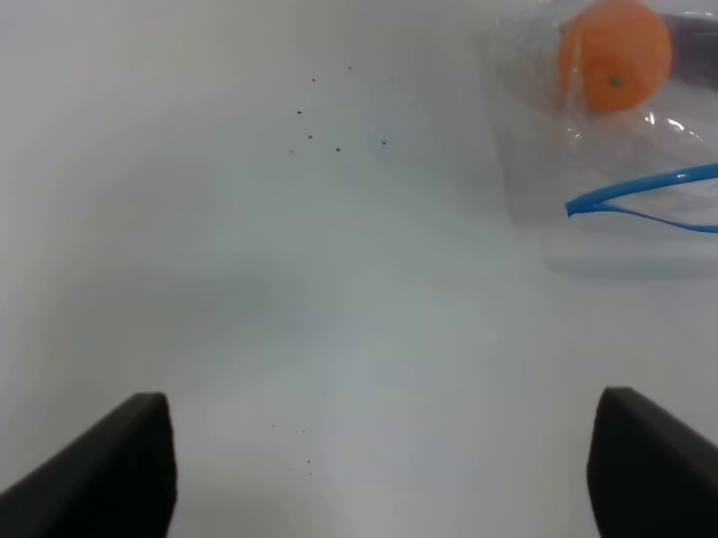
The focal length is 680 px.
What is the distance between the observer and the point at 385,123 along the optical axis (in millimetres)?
501

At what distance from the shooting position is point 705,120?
1.620 feet

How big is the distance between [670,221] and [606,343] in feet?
0.341

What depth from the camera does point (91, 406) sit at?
0.402 m

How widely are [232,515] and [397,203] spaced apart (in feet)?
0.731

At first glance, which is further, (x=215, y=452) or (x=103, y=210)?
(x=103, y=210)

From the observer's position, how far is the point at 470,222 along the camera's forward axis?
0.459 metres

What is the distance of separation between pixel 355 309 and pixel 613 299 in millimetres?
161

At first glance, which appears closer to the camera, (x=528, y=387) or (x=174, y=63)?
(x=528, y=387)

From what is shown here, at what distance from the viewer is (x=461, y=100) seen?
511mm

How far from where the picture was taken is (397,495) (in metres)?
0.373

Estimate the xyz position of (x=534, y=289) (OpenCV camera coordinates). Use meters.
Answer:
(0.113, 0.016, 0.434)

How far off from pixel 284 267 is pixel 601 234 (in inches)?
8.27

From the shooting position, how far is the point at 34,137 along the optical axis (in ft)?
1.646

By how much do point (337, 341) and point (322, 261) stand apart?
0.057 meters

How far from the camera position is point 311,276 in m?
0.441

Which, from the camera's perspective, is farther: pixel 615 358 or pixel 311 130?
pixel 311 130

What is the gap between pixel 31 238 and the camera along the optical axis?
0.459m

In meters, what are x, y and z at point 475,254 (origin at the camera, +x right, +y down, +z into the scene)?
(0.077, -0.006, 0.447)

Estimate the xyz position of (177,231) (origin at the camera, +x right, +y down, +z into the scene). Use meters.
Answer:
(-0.120, -0.022, 0.459)

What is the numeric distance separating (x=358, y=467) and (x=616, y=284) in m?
0.199
